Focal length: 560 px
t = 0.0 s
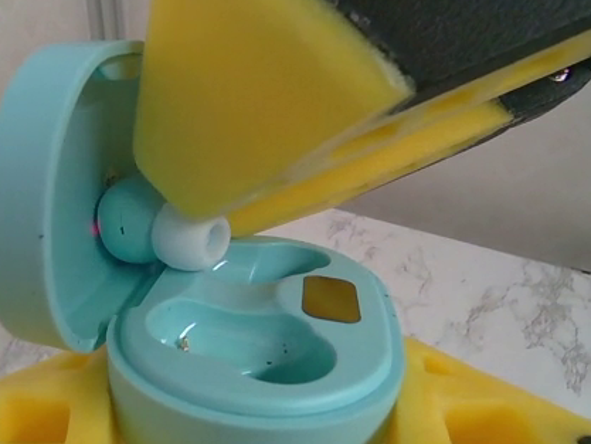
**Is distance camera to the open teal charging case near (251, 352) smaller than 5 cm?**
no

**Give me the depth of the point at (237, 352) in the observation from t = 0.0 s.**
Maybe 7.7 cm.

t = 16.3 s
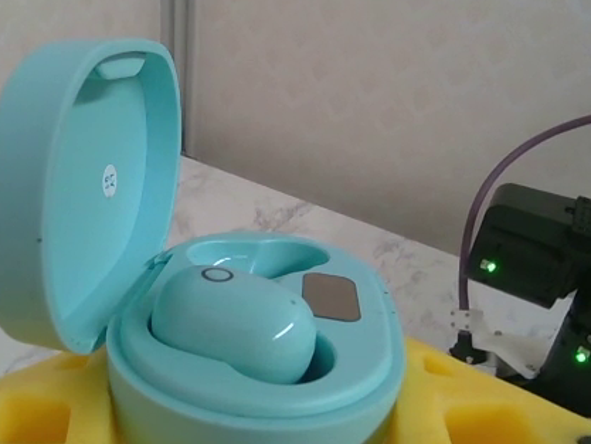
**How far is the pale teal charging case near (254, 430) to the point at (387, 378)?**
I get 2.0 cm.

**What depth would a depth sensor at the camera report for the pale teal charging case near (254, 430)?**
Depth: 6.2 cm.

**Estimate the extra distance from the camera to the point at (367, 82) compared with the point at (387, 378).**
63.1 cm, approximately.

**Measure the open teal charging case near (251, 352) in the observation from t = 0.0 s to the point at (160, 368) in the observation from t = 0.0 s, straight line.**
Looks like 1.8 cm.

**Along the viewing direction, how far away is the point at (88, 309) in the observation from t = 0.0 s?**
The camera is 7.6 cm from the point at (88, 309) in the observation from t = 0.0 s.

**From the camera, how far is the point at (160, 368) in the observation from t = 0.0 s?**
6.2 cm or so.

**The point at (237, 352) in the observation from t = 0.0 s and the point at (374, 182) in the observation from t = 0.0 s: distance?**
Approximately 4.6 cm.

